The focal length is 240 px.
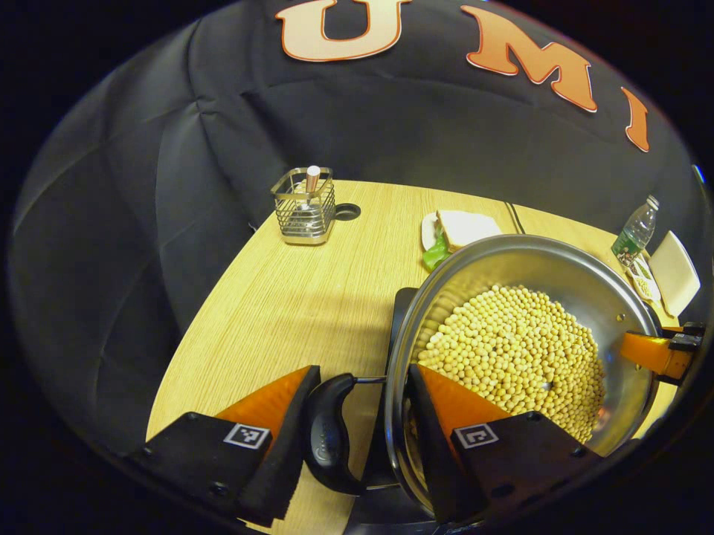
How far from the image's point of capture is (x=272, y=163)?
55.7cm

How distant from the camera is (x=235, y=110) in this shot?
0.425 metres

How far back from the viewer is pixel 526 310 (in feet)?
0.604

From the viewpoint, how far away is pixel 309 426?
0.084 metres

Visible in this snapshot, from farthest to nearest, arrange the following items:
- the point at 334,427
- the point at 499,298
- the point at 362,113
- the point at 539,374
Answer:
1. the point at 362,113
2. the point at 499,298
3. the point at 539,374
4. the point at 334,427

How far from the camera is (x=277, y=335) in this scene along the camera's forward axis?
10.37 inches

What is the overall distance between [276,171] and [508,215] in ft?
1.964

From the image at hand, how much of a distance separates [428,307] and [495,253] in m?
0.090

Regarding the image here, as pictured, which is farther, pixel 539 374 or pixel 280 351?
pixel 280 351

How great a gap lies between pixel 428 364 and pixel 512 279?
0.415 ft

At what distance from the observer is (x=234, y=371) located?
0.739 ft

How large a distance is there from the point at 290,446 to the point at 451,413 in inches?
2.61

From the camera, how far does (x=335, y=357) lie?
244 mm

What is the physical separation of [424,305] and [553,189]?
60.3 centimetres

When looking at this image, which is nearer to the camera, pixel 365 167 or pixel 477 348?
pixel 477 348

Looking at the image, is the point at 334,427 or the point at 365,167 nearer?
the point at 334,427

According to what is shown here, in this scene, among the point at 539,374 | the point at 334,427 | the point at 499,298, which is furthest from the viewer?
the point at 499,298

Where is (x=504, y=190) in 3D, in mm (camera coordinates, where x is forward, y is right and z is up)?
(485, 368, 222)

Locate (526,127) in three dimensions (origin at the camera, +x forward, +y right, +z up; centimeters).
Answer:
(33.9, 37.7, 36.3)

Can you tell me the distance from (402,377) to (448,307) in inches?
3.67

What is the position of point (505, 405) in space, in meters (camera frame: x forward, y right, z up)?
(0.128, 0.115, -0.121)

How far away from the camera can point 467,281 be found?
0.182 m

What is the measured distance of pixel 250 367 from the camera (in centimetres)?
23.1
